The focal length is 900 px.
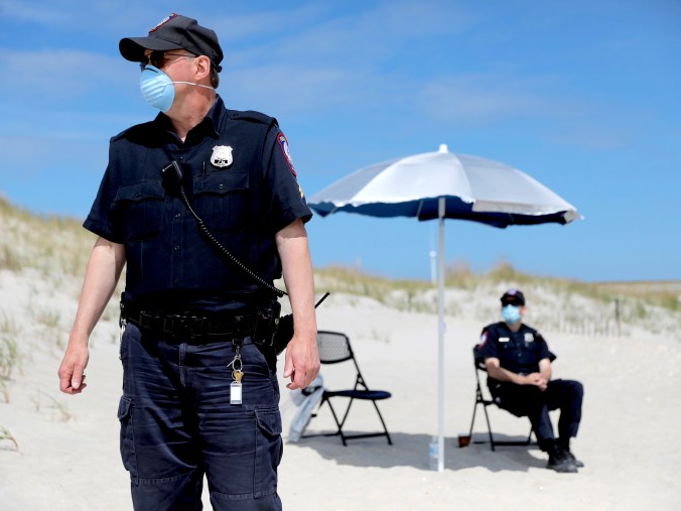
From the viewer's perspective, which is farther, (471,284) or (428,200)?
(471,284)

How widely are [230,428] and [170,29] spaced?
4.55ft

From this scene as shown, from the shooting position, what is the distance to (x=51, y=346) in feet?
34.5

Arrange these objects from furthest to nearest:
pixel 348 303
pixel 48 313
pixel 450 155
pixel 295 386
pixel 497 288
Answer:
1. pixel 497 288
2. pixel 348 303
3. pixel 48 313
4. pixel 450 155
5. pixel 295 386

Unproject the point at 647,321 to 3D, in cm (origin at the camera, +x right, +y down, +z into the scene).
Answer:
(753, 161, 2217)

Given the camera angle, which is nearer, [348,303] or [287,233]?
[287,233]

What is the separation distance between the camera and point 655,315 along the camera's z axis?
23.4 metres

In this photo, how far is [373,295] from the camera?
2048 cm

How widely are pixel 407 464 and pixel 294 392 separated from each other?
1445 mm

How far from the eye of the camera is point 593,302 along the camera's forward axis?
24672 mm

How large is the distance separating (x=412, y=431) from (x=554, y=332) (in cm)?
972

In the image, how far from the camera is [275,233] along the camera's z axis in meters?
3.09

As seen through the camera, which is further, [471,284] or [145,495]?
[471,284]

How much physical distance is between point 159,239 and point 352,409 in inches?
315

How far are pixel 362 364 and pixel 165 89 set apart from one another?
11.7m

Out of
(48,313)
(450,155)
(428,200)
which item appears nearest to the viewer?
(450,155)

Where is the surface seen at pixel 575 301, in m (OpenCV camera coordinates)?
(6.43, 1.27, 24.69)

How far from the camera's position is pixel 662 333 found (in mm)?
20717

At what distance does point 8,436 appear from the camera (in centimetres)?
652

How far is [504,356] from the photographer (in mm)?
7892

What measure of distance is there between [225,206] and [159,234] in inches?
9.8

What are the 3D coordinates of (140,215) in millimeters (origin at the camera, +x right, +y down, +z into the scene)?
(-690, -139, 3124)

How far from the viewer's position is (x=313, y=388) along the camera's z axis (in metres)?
8.39
